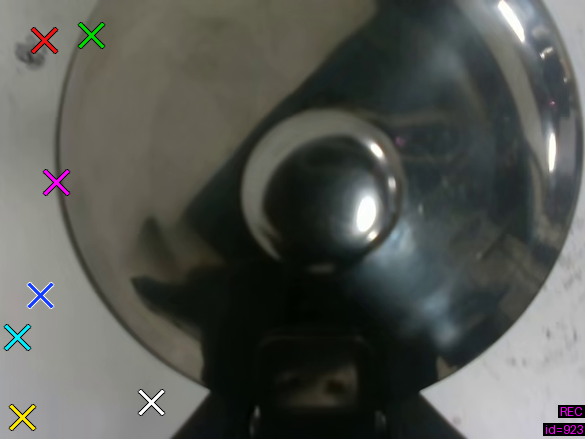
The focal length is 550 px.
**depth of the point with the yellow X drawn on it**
21.1 centimetres

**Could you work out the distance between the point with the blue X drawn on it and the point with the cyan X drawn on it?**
1.8 centimetres

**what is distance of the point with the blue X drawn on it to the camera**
20.5 centimetres

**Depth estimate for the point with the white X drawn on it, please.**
20.7 centimetres

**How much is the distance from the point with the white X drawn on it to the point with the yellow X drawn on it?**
5.0 centimetres

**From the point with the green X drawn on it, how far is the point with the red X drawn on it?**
2.7 centimetres

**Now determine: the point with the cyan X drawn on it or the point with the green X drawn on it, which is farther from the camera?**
The point with the cyan X drawn on it

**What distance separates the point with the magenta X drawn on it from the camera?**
19.9 centimetres

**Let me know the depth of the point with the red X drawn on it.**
19.5 centimetres

